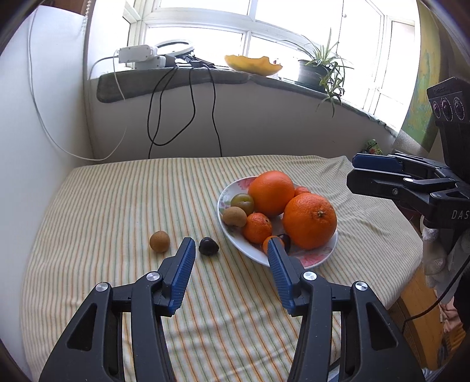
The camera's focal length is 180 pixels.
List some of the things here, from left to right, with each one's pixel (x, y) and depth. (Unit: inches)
brown round fruit: [159, 241], 7.8 in
black round fruit: [207, 246], 8.1 in
brown round fruit: [235, 216], 8.2 in
green round fruit: [244, 201], 9.1 in
large orange fruit: [258, 227], 8.2 in
yellow bowl: [262, 66], 16.6 in
large orange fruit: [270, 192], 9.3 in
black round fruit: [286, 239], 8.4 in
white floral plate: [309, 259], 7.6 in
large orange fruit: [310, 220], 7.7 in
potted spider plant: [324, 73], 17.5 in

